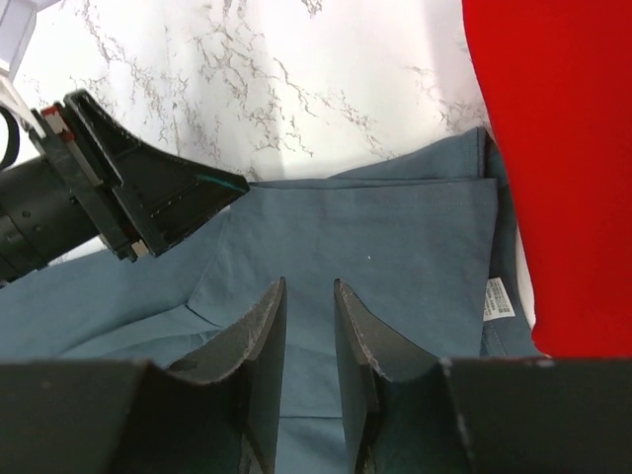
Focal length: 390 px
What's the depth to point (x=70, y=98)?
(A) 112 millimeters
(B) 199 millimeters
(B)
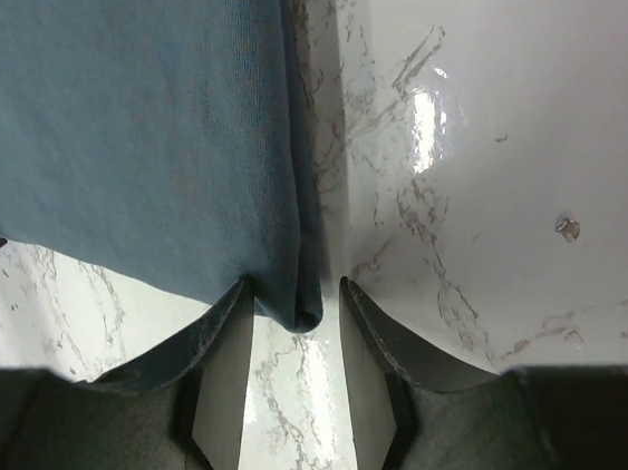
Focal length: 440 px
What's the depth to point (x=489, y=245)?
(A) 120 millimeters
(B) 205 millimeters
(A)
